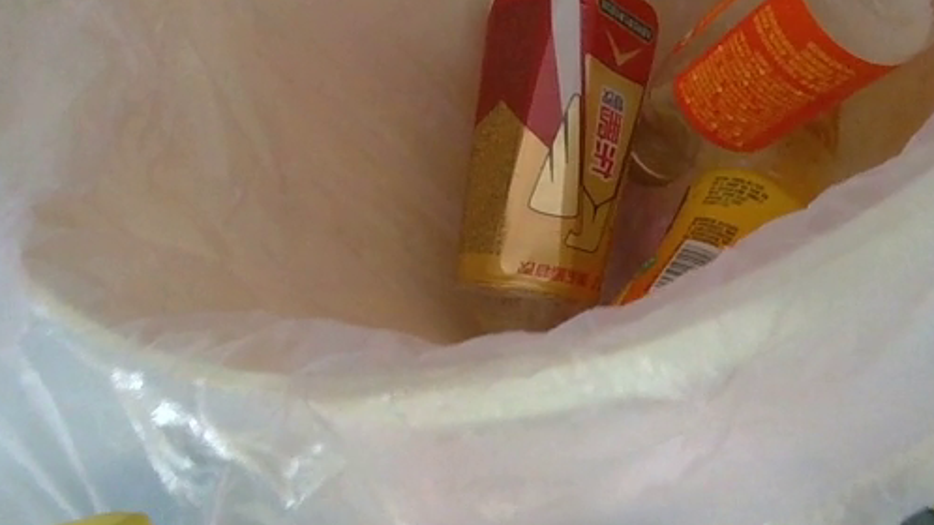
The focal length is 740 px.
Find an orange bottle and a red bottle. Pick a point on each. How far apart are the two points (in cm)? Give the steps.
Orange bottle: pixel (786, 44), depth ≈ 24.4 cm
Red bottle: pixel (552, 139), depth ≈ 29.7 cm
Gap in the image plane ≈ 7.9 cm
Depth gap = 29.7 - 24.4 = 5.3 cm
Straight-line distance = sqrt(gap in the image plane^2 + depth gap^2) = sqrt(7.9^2 + 5.3^2) = 9.5 cm
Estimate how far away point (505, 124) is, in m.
0.31
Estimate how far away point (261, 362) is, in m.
0.10
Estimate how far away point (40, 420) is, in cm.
11.4
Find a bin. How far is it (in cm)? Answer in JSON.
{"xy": [392, 381], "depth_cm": 8.8}
